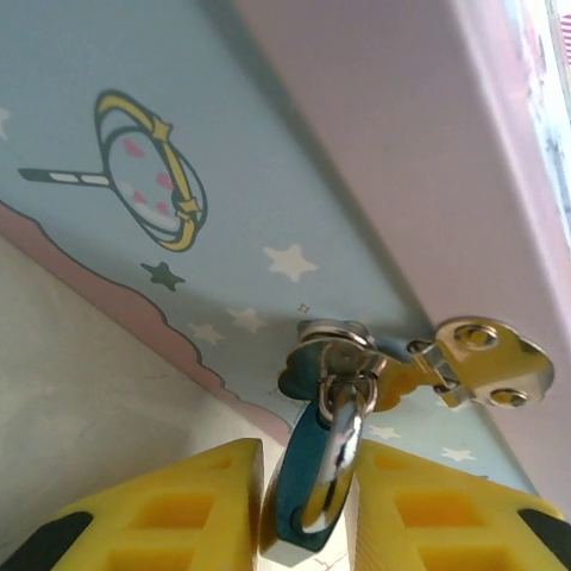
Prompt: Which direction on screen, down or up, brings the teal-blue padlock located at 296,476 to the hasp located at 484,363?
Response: Up.

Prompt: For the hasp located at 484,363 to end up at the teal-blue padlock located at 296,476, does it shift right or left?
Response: Left.

